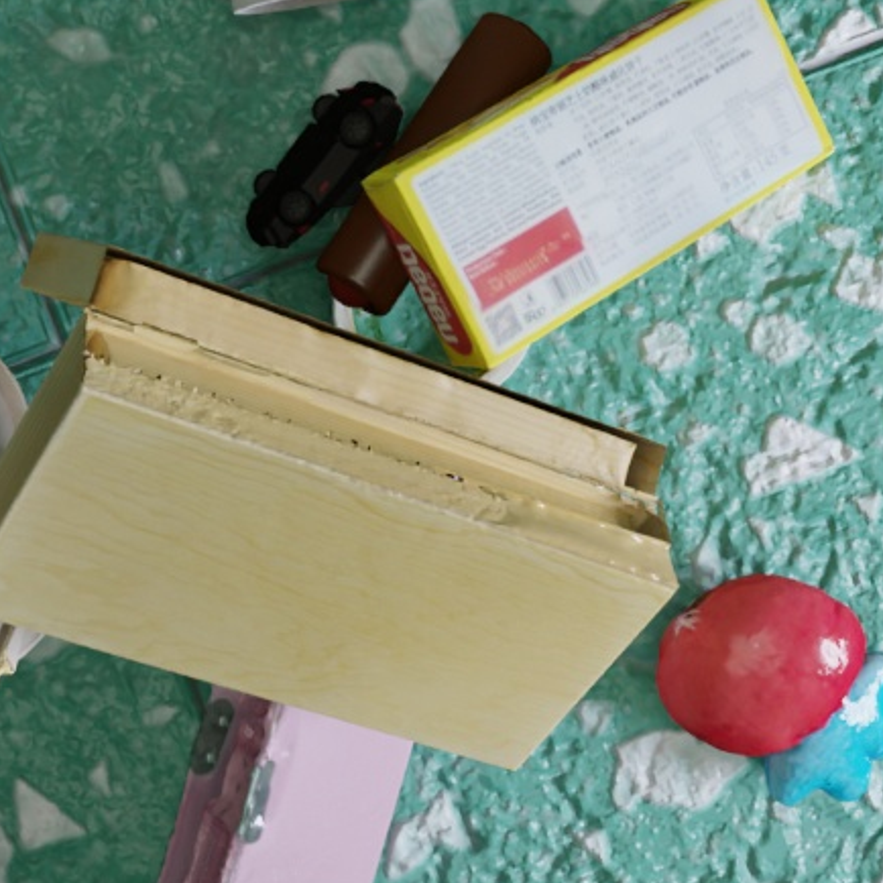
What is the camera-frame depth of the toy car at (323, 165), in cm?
84.8
